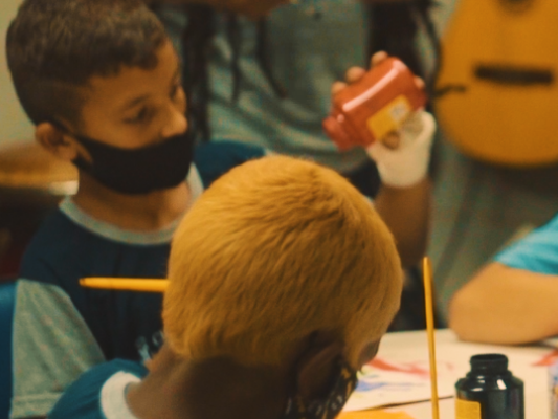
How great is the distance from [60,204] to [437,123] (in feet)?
2.48

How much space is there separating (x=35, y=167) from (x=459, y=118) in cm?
82

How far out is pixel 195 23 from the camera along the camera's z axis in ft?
8.75

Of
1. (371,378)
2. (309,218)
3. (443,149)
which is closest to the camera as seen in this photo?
(309,218)

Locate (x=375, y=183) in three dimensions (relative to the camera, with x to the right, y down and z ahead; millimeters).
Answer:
(169, -45, 2701)

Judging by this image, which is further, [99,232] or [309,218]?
[99,232]

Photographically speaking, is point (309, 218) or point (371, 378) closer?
point (309, 218)

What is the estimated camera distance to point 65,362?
8.22 feet

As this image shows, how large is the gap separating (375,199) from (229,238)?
1064 mm

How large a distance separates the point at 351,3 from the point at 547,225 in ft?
1.83

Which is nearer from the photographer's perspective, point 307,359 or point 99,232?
point 307,359

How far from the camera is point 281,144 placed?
2822 millimetres

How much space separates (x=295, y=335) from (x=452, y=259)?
1221 mm

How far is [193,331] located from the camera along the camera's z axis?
174 centimetres

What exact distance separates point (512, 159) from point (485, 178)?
2.6 inches

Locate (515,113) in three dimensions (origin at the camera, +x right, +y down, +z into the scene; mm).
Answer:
(450, -184, 2909)

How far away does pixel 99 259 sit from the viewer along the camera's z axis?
2.51 m

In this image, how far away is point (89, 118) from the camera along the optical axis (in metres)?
2.49

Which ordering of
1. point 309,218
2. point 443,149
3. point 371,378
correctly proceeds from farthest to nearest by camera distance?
point 443,149, point 371,378, point 309,218

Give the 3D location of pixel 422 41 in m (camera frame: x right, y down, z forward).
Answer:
(0.27, -0.32, 2.89)

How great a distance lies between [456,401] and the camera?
1.92 meters

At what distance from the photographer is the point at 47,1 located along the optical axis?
251cm

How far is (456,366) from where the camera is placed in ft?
8.21
